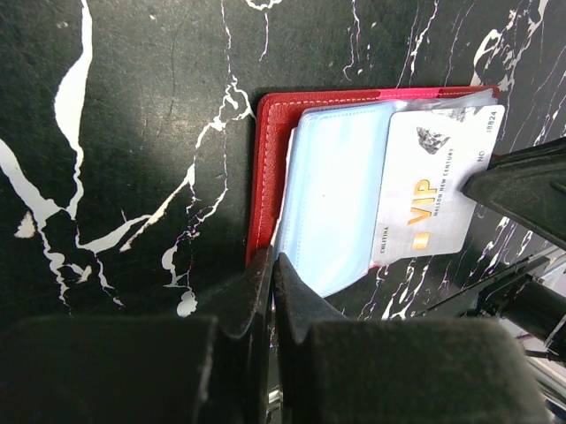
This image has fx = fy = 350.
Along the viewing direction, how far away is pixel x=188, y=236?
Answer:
about 12.6 cm
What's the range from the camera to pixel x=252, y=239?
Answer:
about 14.0 cm
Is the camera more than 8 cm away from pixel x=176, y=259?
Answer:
yep
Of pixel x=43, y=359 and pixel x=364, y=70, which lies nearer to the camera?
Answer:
pixel x=43, y=359
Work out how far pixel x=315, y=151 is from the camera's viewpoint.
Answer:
about 13.0 cm
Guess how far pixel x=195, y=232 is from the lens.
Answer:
about 12.7 cm
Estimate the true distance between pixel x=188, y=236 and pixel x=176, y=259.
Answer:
about 1.0 cm
